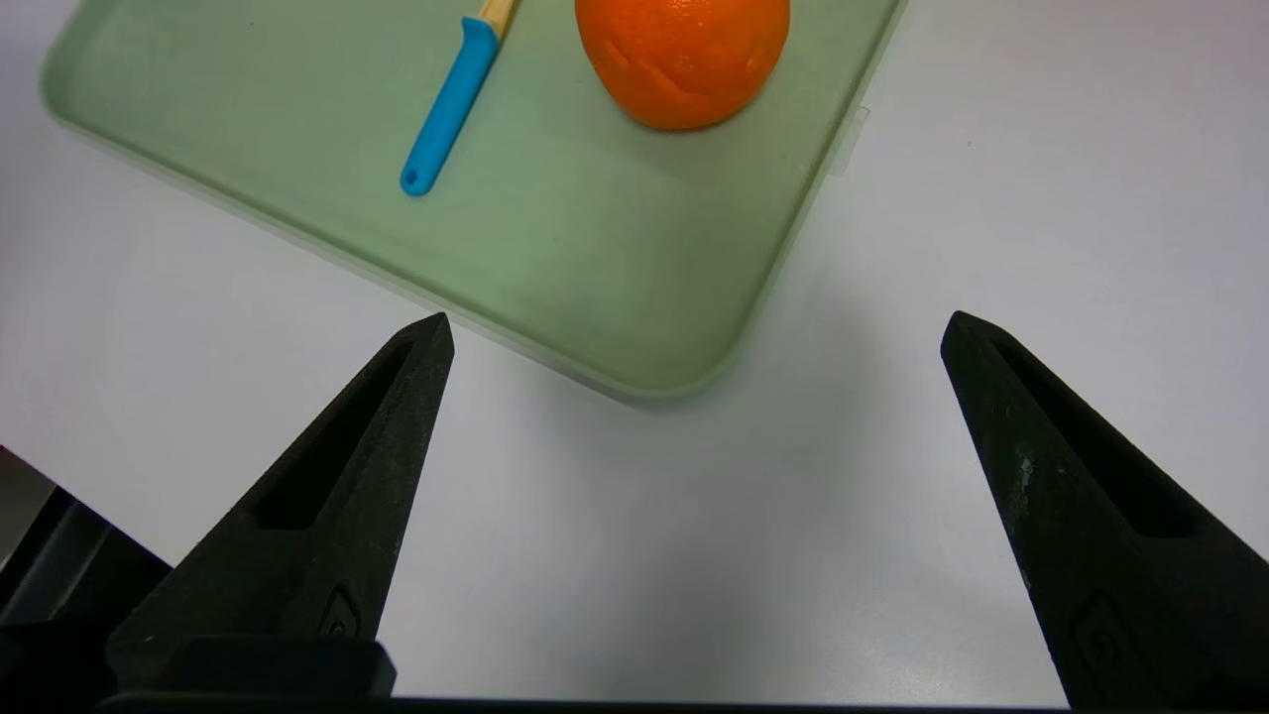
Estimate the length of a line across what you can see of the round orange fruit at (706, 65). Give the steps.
Physical size ≈ 6.3 cm
Opposite edges: (592, 65), (775, 65)
Apparent size = 775 - 592 = 183 px
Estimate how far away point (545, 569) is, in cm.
23.0
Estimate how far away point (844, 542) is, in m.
0.213
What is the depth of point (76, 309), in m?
0.298
